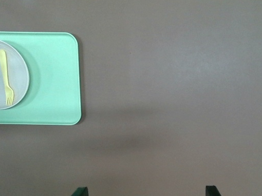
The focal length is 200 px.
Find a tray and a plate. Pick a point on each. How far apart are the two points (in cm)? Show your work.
Tray: at (51, 80), depth ≈ 58.2 cm
Plate: at (18, 80), depth ≈ 58.2 cm
Offset across the image ≈ 10.0 cm
Depth offset = 58.2 - 58.2 = 0.0 cm
Total distance = √(offset across the image² + depth offset²) = √(10.0² + 0.0²) = 10.0 cm
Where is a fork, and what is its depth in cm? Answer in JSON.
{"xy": [5, 78], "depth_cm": 58.1}
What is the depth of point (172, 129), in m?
0.60
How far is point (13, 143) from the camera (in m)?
0.62
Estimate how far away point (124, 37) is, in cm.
55.9
